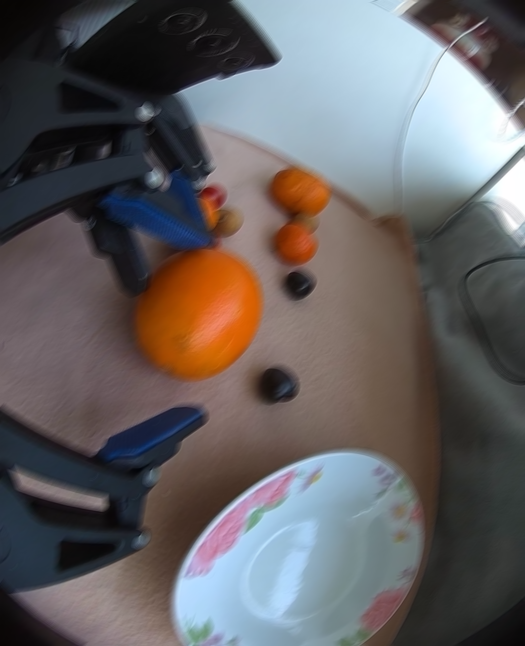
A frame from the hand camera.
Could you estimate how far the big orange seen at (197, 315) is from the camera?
0.102 m.
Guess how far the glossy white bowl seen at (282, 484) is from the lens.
0.105 m.
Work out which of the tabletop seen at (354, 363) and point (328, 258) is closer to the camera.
The tabletop seen at (354, 363).
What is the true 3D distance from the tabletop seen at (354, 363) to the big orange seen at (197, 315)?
0.154 m.
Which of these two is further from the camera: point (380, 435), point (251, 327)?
Point (380, 435).
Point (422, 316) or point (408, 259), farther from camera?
Point (408, 259).
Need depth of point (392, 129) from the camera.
0.267 m.
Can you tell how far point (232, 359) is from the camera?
0.119 m.
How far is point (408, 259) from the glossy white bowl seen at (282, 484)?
0.381 m.
